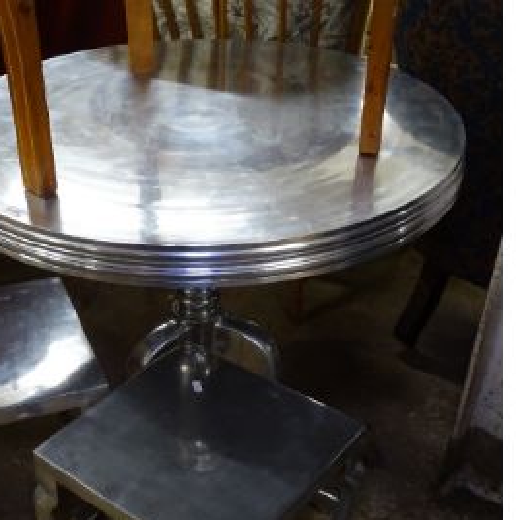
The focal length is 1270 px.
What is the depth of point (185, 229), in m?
1.998
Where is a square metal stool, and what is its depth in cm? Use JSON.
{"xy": [200, 476], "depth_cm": 218.3}
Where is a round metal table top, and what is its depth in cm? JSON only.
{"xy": [202, 165], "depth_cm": 217.7}
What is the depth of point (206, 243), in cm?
196.4
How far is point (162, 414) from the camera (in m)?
2.303
